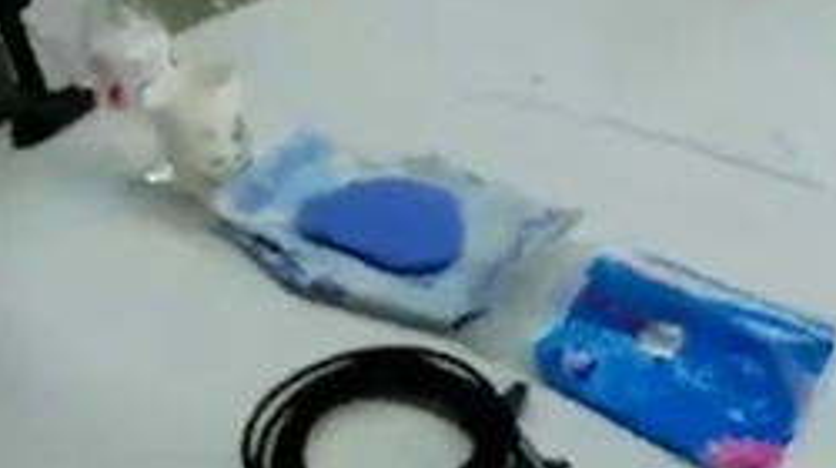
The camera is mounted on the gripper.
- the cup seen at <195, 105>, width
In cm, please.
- 5.7 centimetres
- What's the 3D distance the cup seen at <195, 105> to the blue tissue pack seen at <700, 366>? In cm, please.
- 32.7 centimetres
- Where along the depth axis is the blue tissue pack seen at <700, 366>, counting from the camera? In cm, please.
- 29.2 centimetres
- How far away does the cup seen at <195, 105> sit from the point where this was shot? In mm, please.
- 430 millimetres
